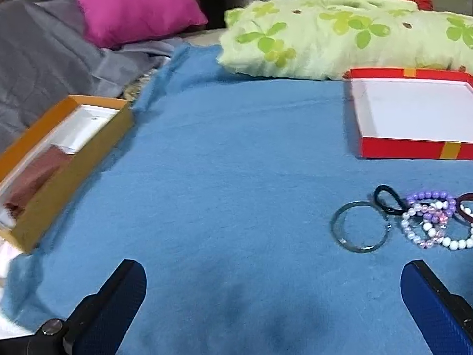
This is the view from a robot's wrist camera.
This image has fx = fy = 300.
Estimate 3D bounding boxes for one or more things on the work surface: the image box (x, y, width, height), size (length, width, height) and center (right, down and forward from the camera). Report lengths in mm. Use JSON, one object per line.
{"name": "beaded bracelet", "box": [400, 203, 48, 46], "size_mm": [48, 34, 29], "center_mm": [186, 51, 257]}

